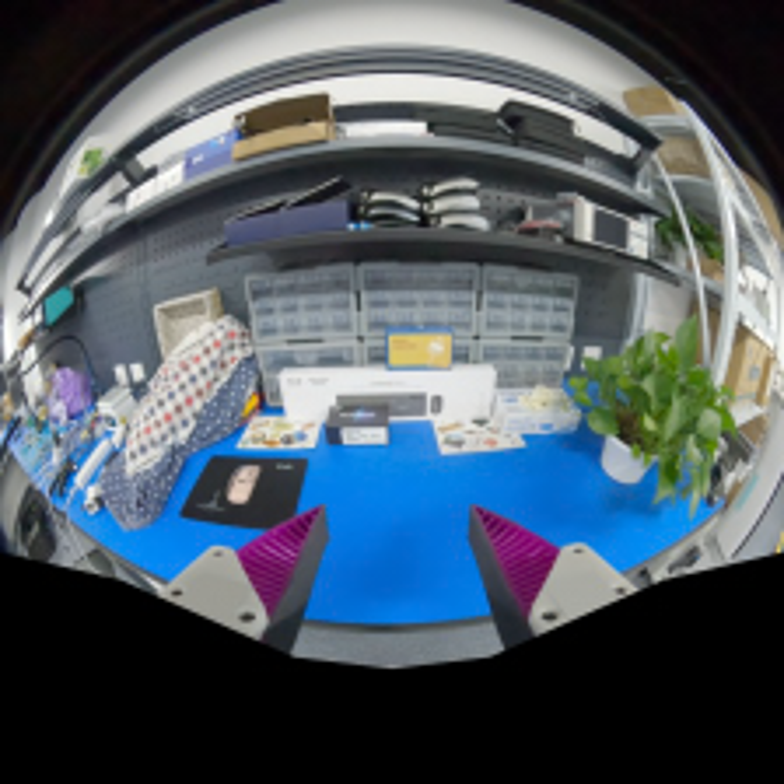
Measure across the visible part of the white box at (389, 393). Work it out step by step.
Actual span: about 53.6 cm
Edges: (285, 395), (495, 391)
Span in the image = sqrt((495 - 285)^2 + (395 - 391)^2) = 210 px
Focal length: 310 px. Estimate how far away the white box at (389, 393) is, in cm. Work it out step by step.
Depth = focal length * actual span / span in the image = 310 * 53.6 / 210 = 79.1 cm
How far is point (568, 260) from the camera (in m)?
0.792
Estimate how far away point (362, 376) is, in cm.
73.1
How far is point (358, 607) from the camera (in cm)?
35.6
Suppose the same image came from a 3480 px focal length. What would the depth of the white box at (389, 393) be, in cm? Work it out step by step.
Depth = focal length * actual span / span in the image = 3480 * 53.6 / 210 = 888.2 cm
